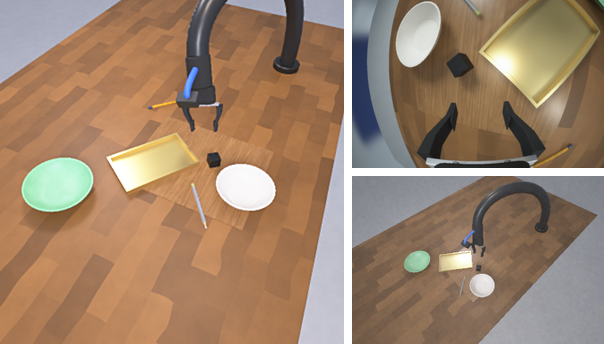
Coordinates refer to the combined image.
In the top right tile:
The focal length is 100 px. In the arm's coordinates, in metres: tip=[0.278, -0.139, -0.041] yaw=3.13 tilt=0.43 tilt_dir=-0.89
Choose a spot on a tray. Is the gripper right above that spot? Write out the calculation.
Tray: at (542, 43)
Where the gripper would land: (489, 95)
Offset right in the picture ≈ 0.086 m
Offset up in the picture ≈ 0.089 m
Picture right, in the arm's axes = (cos(yaw), sin(yaw)) = (cos(3.13), sin(3.13)) = (-1.000, 0.012)
Picture up, in the arm's axes = (-sin(yaw), cos(yaw)) = (-0.012, -1.000)
Move = offset right × picture right + offset up × picture up = 0.086 × (-1.000, 0.012) + 0.089 × (-0.012, -1.000) = (-0.087, -0.088) m
New position = tip + move = (0.278, -0.139) + (-0.087, -0.088) = (0.191, -0.227) m
Length of the move = √((-0.087)² + (-0.088)²) = 0.124 m
Lined up (within 0.02 m)? 0.124 ≥ 0.02, so no
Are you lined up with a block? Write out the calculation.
Block: at (459, 65)
Where the gripper would land: (489, 95)
Offset right in the picture ≈ -0.039 m
Offset up in the picture ≈ 0.052 m
Picture right, in the arm's axes = (cos(yaw), sin(yaw)) = (cos(3.13), sin(3.13)) = (-1.000, 0.012)
Picture up, in the arm's axes = (-sin(yaw), cos(yaw)) = (-0.012, -1.000)
Move = offset right × picture right + offset up × picture up = -0.039 × (-1.000, 0.012) + 0.052 × (-0.012, -1.000) = (0.038, -0.052) m
New position = tip + move = (0.278, -0.139) + (0.038, -0.052) = (0.316, -0.191) m
Length of the move = √(0.038² + (-0.052)²) = 0.064 m
Lined up (within 0.02 m)? 0.064 ≥ 0.02, so no
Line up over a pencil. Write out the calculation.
Pencil: at (467, 1)
Where the gripper would land: (489, 95)
Offset right in the picture ≈ -0.033 m
Offset up in the picture ≈ 0.173 m
Picture right, in the arm's axes = (cos(yaw), sin(yaw)) = (cos(3.13), sin(3.13)) = (-1.000, 0.012)
Picture up, in the arm's axes = (-sin(yaw), cos(yaw)) = (-0.012, -1.000)
Move = offset right × picture right + offset up × picture up = -0.033 × (-1.000, 0.012) + 0.173 × (-0.012, -1.000) = (0.031, -0.173) m
New position = tip + move = (0.278, -0.139) + (0.031, -0.173) = (0.309, -0.312) m
Length of the move = √(0.031² + (-0.173)²) = 0.176 m
Already lined up (within 0.02 m)? 0.176 ≥ 0.02, so no
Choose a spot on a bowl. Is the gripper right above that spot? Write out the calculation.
Bowl: at (418, 33)
Where the gripper would land: (489, 95)
Offset right in the picture ≈ -0.155 m
Offset up in the picture ≈ 0.137 m
Picture right, in the arm's axes = (cos(yaw), sin(yaw)) = (cos(3.13), sin(3.13)) = (-1.000, 0.012)
Picture up, in the arm's axes = (-sin(yaw), cos(yaw)) = (-0.012, -1.000)
Move = offset right × picture right + offset up × picture up = -0.155 × (-1.000, 0.012) + 0.137 × (-0.012, -1.000) = (0.153, -0.139) m
New position = tip + move = (0.278, -0.139) + (0.153, -0.139) = (0.431, -0.278) m
Length of the move = √(0.153² + (-0.139)²) = 0.207 m
Lined up (within 0.02 m)? 0.207 ≥ 0.02, so no
